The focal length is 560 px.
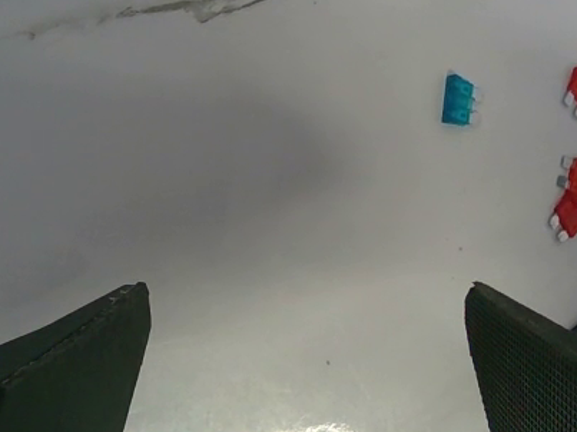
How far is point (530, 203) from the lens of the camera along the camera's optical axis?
24.5 centimetres

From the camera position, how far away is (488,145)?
23.3cm

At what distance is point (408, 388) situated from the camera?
219mm

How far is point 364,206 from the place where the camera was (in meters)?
0.205

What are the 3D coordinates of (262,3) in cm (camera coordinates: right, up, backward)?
(-0.8, 6.9, -18.4)

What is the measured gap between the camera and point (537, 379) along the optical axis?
96 millimetres

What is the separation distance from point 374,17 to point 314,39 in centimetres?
2.8

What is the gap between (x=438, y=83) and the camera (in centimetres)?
21.9

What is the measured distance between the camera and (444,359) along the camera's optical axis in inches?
8.92

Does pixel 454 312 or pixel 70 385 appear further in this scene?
pixel 454 312

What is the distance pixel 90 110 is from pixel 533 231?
7.50 inches

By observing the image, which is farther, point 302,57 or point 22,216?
point 302,57

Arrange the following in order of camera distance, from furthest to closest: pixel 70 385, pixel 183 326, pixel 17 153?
pixel 183 326
pixel 17 153
pixel 70 385

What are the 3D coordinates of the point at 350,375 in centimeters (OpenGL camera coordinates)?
(2.3, -5.9, -20.6)

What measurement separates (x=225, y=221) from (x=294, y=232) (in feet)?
0.083

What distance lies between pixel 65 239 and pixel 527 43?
0.203 meters

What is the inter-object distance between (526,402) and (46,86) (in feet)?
0.467

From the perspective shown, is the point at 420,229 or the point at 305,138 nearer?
the point at 305,138

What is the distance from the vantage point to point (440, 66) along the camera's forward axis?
21.9cm

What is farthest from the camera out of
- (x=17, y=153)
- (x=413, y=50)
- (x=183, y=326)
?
(x=413, y=50)

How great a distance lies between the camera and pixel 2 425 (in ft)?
0.290

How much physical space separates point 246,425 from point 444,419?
0.293 ft

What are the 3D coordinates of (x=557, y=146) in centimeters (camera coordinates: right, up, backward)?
(12.3, 3.2, -25.2)
